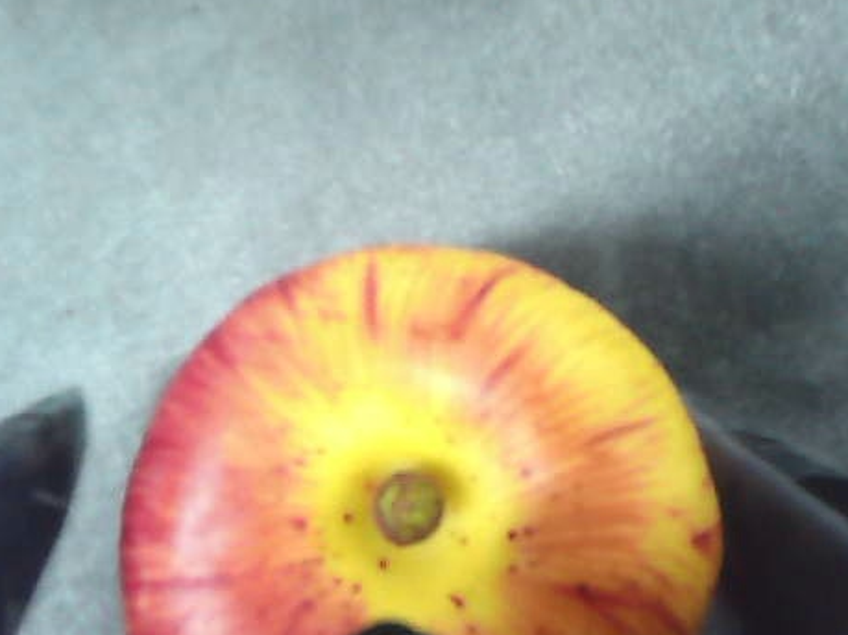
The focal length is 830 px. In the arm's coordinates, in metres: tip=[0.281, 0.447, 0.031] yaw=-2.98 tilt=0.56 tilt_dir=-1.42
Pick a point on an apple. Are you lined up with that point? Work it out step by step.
Apple: pixel (425, 440)
Going straight down, the gripper lands at: (376, 409)
Error right in the picture ≈ 0.004 m
Error up in the picture ≈ -0.003 m
Picture right, in the arm's axes = (cos(yaw), sin(yaw)) = (cos(-2.98), sin(-2.98)) = (-0.987, -0.161)
Picture up, in the arm's axes = (-sin(yaw), cos(yaw)) = (0.161, -0.987)
Move = error right × picture right + error up × picture up = 0.004 × (-0.987, -0.161) + (-0.003) × (0.161, -0.987) = (-0.004, 0.002) m
Target = tip + move = (0.281, 0.447) + (-0.004, 0.002) = (0.277, 0.449) m
Distance to move = √((-0.004)² + 0.002²) = 0.004 m
Lined up (within 0.02 m)? 0.004 < 0.02, so yes
